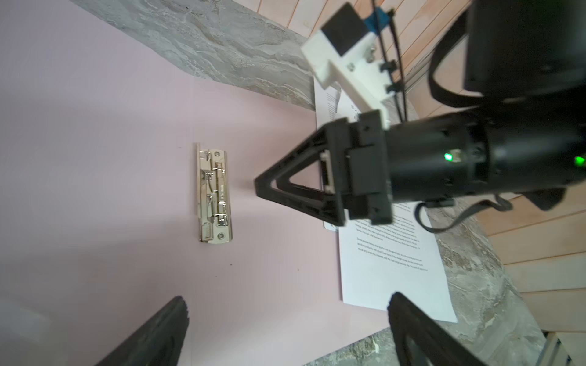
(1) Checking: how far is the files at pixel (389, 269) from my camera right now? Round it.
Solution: 29cm
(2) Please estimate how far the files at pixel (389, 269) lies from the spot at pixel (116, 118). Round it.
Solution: 36cm
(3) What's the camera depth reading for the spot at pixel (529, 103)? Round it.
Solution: 12cm
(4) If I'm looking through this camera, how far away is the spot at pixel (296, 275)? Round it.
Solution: 21cm
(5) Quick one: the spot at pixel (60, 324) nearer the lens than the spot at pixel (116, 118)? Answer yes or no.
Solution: yes
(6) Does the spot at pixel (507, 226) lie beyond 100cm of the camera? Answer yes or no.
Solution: no
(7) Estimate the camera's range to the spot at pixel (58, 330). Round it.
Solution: 12cm
